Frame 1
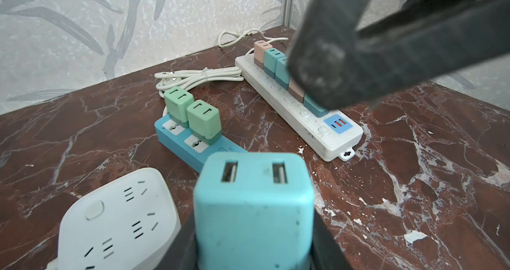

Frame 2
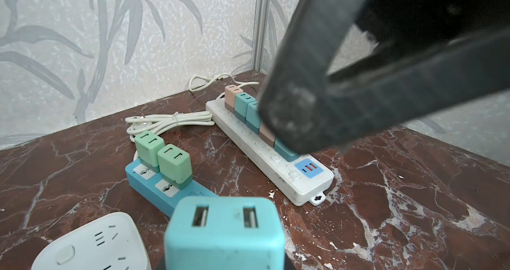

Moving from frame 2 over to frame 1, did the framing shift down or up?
down
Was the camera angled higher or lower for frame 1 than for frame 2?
lower
